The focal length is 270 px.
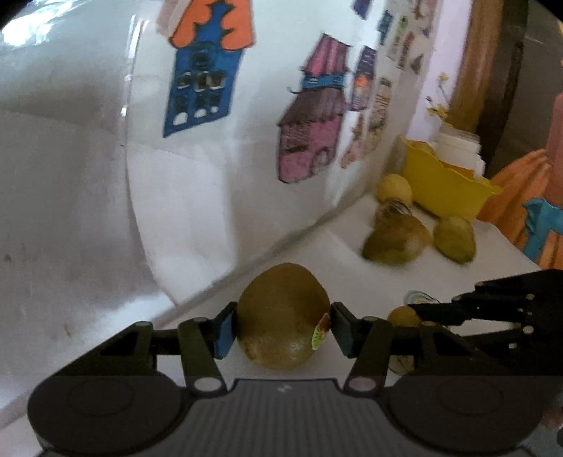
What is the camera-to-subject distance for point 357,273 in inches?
9.72

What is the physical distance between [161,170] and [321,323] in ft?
0.351

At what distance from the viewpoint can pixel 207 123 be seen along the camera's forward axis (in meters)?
0.115

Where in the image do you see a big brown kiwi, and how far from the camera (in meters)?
[284,316], 0.123 meters

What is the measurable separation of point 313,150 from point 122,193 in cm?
14.3

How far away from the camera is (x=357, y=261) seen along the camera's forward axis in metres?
0.262

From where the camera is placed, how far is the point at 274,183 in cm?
17.8

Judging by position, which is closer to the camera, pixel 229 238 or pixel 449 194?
pixel 229 238

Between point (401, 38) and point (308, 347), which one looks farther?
point (401, 38)

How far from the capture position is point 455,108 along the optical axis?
0.446 metres

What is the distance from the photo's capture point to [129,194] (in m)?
0.100

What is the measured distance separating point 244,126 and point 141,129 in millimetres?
59

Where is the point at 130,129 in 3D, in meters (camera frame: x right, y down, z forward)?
(-0.059, -0.040, 0.087)

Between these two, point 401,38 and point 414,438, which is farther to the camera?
point 401,38

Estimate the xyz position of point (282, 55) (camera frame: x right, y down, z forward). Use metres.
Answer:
(0.000, -0.096, 0.123)

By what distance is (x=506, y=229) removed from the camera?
24.17 inches

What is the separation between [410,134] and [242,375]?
568 millimetres

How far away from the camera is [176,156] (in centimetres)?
11.0
